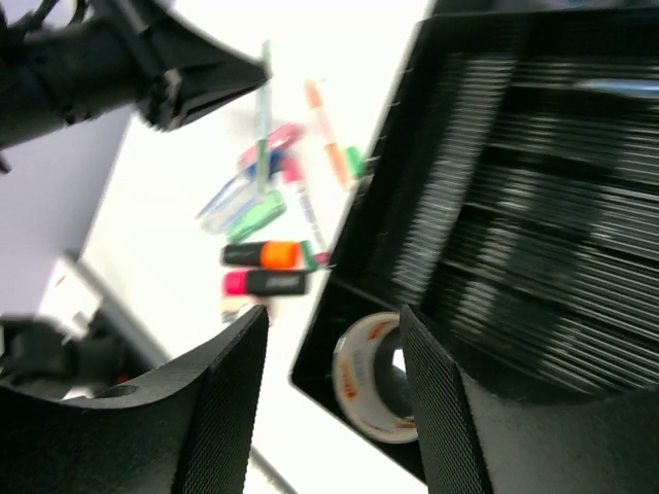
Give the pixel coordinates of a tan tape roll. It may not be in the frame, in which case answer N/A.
(369, 383)

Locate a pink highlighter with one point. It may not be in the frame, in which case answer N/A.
(263, 282)

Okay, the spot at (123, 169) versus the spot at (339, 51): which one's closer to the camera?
the spot at (339, 51)

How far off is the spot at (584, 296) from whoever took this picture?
25 centimeters

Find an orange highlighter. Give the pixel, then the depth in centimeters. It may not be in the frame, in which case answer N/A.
(270, 254), 40 centimeters

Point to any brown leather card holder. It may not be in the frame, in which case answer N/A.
N/A

